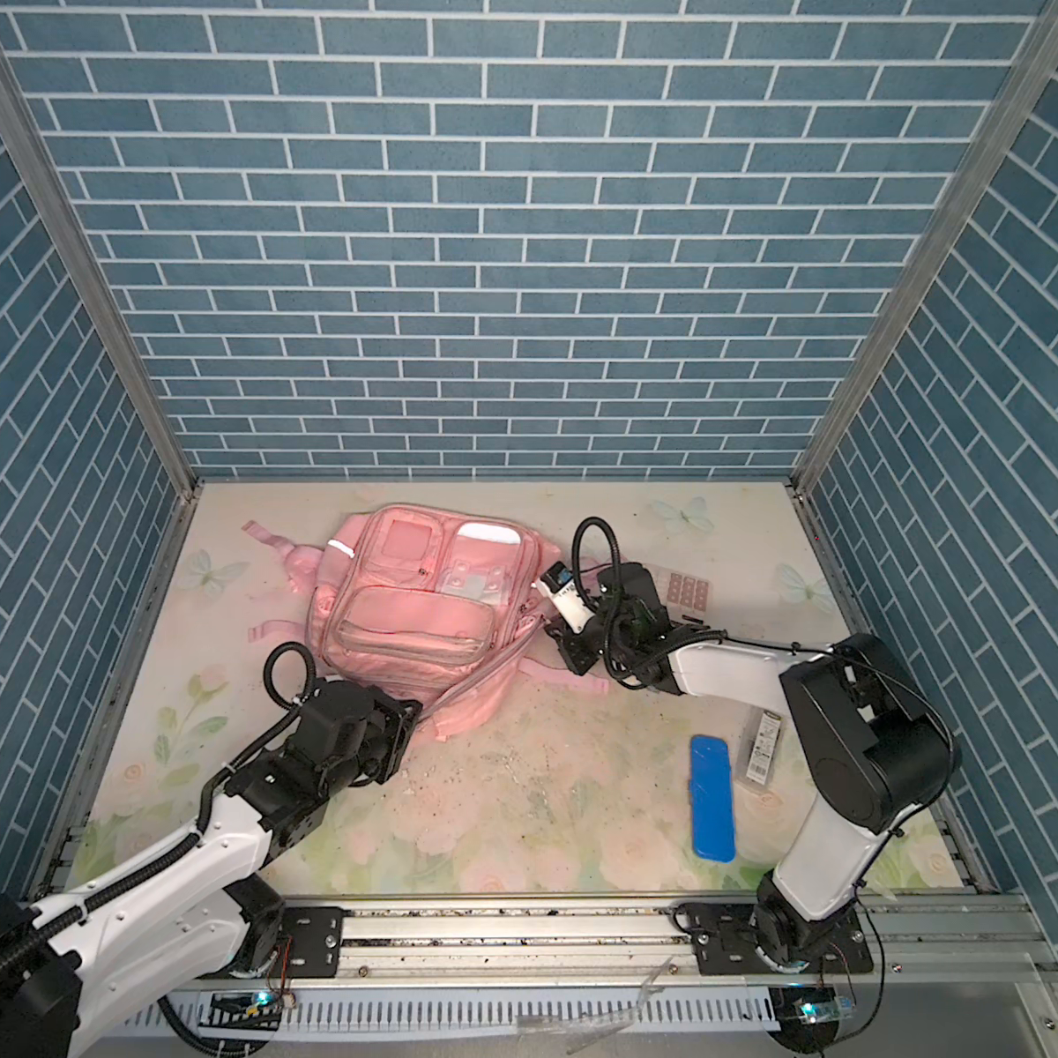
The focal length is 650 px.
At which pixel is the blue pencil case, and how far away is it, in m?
(711, 806), 0.854 m
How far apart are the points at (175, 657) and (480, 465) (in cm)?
62.9
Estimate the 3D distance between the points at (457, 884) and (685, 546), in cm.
67.8
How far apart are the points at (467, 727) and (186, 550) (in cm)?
61.3
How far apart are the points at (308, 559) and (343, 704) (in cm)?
47.6
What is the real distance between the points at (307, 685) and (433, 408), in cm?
63.6
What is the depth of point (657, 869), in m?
0.813
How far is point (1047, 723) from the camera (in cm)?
75.4
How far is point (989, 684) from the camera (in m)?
0.836
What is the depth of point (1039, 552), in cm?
76.1
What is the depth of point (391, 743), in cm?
74.4
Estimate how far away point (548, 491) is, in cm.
123.4
